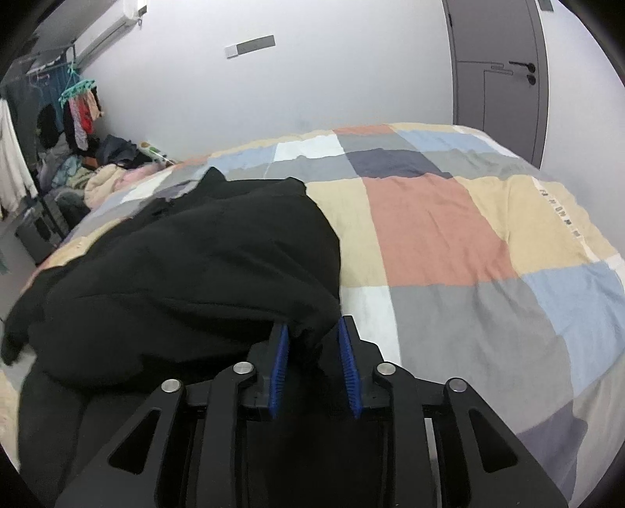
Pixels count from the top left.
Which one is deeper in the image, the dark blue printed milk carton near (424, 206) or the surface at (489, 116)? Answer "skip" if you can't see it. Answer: skip
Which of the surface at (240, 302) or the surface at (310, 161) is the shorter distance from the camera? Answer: The surface at (240, 302).
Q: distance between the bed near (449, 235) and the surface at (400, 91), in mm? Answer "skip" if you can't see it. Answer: 1602 millimetres.
